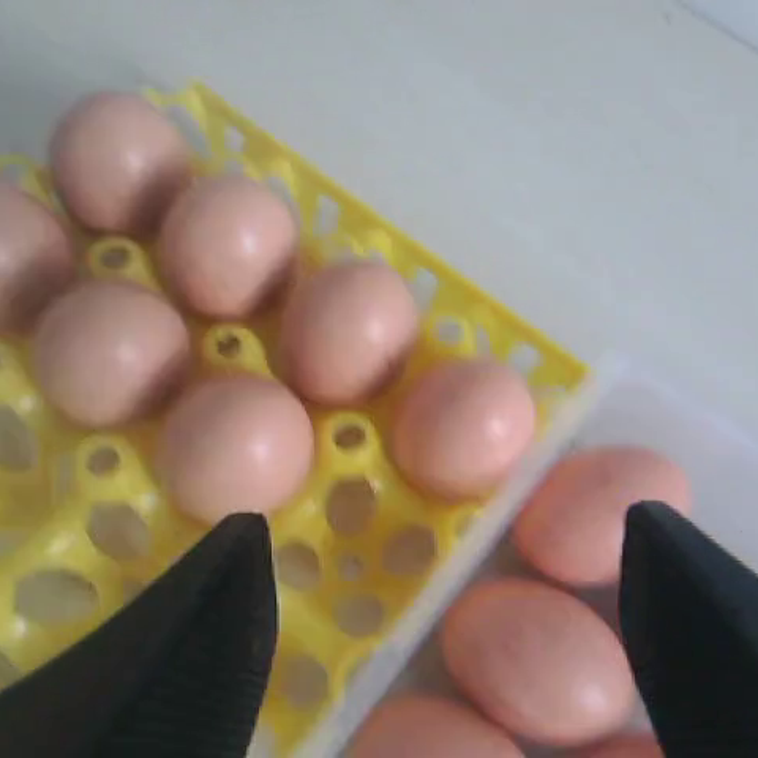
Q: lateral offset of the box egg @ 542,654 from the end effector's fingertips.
right: 0.029 m

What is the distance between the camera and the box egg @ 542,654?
0.218 m

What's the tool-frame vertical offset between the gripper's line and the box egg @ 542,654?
down: 0.083 m

